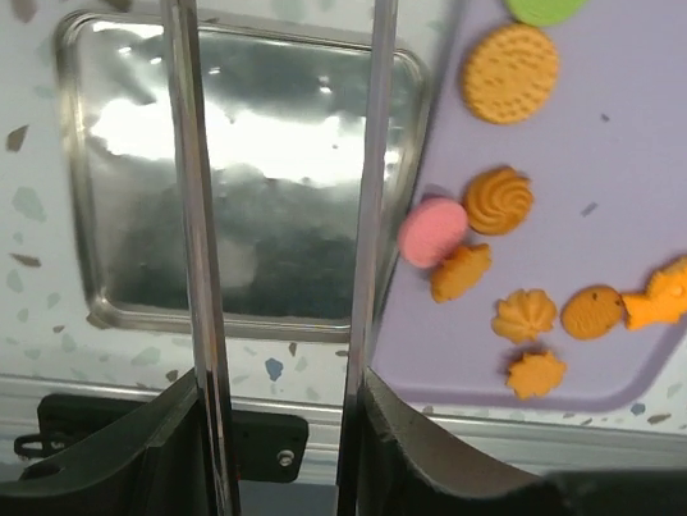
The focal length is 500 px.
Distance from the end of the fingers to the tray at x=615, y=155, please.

0.250 metres.

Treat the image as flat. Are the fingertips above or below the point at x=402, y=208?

Below.

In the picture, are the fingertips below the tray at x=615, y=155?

Yes.

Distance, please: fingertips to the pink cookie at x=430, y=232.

0.169 metres.

